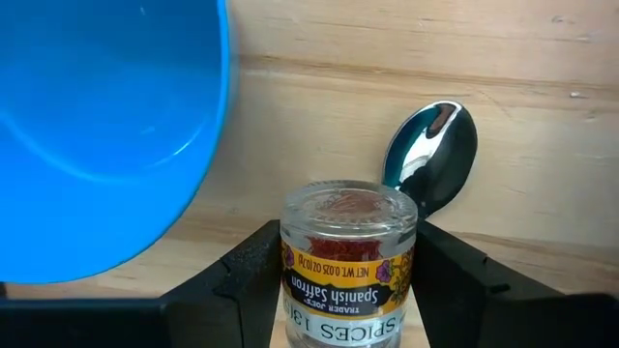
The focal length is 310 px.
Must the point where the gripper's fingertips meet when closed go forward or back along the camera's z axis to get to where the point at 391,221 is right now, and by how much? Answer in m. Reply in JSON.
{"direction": "back", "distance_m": 0.029}

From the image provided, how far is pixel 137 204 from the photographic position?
10.3 centimetres

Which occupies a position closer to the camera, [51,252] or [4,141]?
[51,252]

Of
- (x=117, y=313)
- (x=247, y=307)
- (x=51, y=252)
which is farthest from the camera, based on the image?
(x=51, y=252)

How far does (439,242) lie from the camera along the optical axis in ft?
0.275

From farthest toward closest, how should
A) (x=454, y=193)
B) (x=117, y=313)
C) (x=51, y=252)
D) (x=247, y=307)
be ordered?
(x=454, y=193) → (x=51, y=252) → (x=247, y=307) → (x=117, y=313)

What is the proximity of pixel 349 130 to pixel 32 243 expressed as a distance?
10.4 centimetres

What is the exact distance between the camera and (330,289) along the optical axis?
0.257 ft

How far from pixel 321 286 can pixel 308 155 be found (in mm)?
50

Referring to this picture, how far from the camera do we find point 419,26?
9.8 cm

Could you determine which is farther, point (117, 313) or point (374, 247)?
point (374, 247)

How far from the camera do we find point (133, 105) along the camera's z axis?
11.1 cm

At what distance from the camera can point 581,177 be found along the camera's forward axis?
107 mm

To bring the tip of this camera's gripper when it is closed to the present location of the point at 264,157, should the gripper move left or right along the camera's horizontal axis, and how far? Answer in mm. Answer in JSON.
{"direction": "left", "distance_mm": 28}

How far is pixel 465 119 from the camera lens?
101mm

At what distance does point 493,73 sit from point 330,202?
6.8cm

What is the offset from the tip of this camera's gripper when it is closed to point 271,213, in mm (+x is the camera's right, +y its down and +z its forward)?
(-26, -5, 13)

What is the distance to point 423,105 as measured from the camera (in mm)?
104

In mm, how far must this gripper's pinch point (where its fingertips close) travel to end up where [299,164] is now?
28

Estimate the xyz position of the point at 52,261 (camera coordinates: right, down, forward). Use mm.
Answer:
(-71, 23, 85)

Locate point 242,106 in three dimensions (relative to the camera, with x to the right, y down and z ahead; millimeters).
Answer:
(-25, -25, 111)

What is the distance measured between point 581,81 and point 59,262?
16.5 cm

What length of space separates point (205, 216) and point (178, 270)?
1.21 inches

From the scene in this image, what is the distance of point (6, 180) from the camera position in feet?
0.353

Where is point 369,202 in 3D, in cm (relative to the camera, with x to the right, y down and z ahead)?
(1.6, 0.7, 9.0)

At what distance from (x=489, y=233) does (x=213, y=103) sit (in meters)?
0.111

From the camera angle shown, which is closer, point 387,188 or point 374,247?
point 374,247
